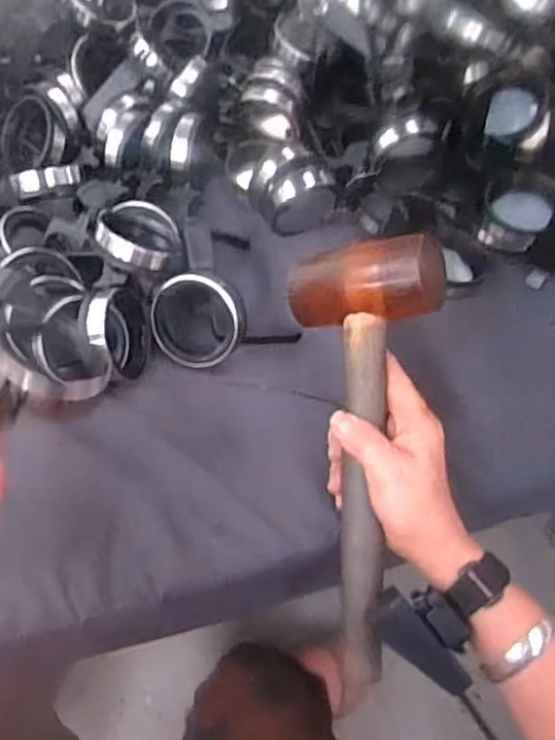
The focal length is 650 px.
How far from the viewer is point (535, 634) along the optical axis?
0.39m

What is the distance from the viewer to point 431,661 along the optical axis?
0.39m

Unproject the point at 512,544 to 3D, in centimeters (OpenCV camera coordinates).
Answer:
(34.0, 25.6, 93.3)

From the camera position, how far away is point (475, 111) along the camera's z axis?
57.6cm

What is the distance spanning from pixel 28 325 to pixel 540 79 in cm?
49.1

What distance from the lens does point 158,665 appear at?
833mm

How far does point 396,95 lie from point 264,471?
0.40 metres

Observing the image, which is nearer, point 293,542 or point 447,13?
point 293,542

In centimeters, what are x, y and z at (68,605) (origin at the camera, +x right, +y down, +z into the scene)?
(-13.8, 15.6, 41.0)

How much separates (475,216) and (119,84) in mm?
350

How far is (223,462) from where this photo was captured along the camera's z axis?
0.47 meters

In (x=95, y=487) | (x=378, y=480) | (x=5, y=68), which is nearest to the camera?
(x=378, y=480)

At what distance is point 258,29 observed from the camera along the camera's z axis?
68.6cm

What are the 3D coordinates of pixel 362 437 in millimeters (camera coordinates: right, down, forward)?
(54, 45, 417)

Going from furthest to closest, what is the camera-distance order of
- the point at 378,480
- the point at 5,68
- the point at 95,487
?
the point at 5,68
the point at 95,487
the point at 378,480

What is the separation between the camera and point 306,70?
2.140 feet

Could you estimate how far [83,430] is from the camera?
47.6 cm

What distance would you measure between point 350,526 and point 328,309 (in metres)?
0.15

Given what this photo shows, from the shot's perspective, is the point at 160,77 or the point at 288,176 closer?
the point at 288,176

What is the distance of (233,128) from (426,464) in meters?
0.40

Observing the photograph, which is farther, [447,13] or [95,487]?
[447,13]

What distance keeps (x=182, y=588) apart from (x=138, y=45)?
1.639ft

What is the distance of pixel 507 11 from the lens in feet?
2.00
